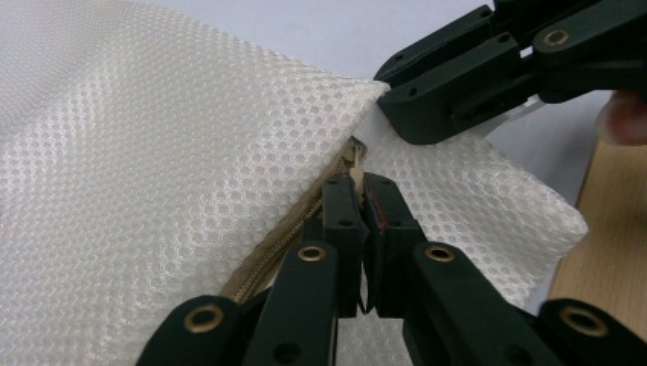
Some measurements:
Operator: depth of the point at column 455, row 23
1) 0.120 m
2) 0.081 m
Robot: 1
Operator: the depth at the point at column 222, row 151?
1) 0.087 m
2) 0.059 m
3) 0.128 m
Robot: 3
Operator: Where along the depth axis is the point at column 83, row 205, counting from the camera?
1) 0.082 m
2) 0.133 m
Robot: 2
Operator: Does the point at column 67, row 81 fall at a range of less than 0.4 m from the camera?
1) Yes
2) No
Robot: 1
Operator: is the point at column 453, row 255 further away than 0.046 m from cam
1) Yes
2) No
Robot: 1
